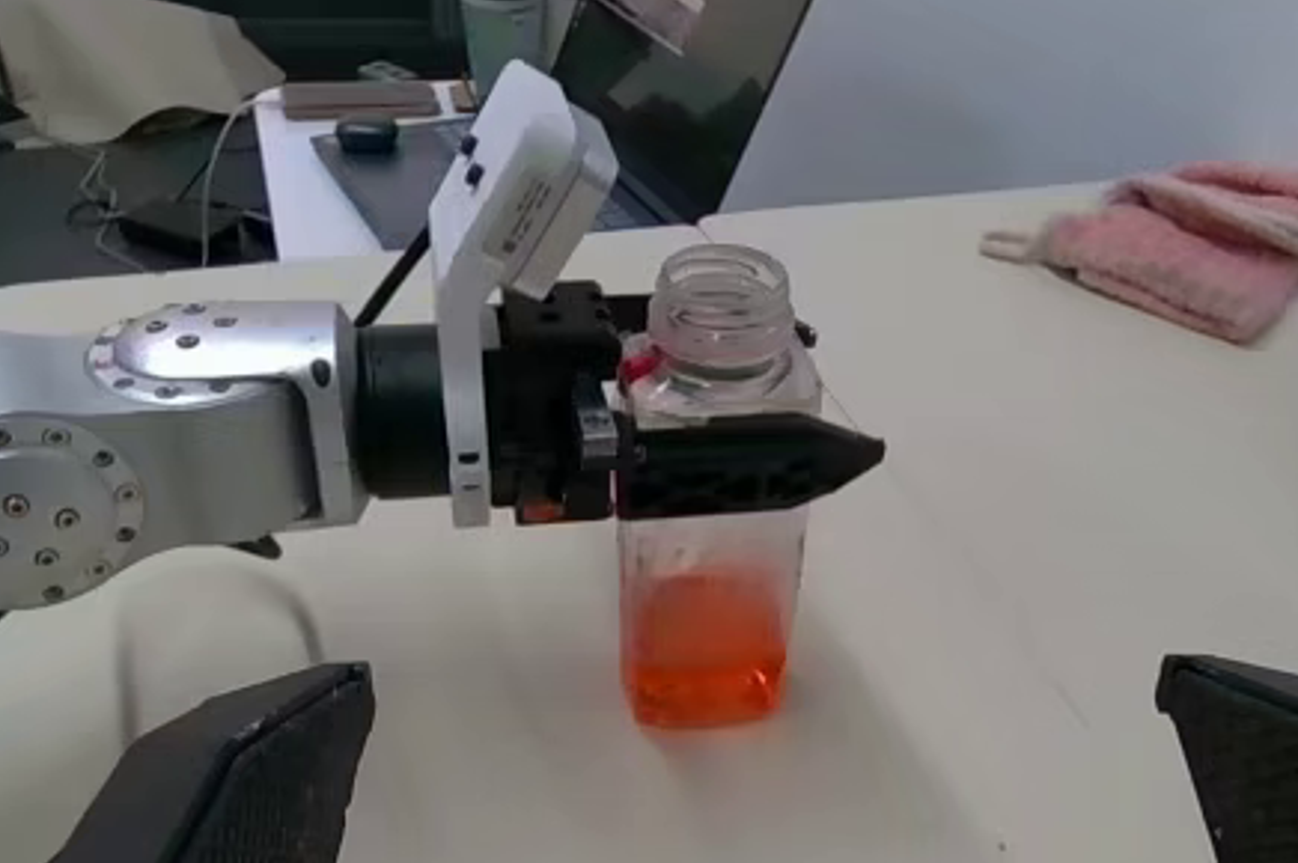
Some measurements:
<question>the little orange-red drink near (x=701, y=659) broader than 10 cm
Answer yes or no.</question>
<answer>no</answer>
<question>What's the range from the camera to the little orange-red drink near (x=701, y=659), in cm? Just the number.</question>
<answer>37.0</answer>
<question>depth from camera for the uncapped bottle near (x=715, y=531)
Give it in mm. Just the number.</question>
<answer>333</answer>
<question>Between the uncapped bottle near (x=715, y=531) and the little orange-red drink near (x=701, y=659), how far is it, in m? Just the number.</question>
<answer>0.053</answer>
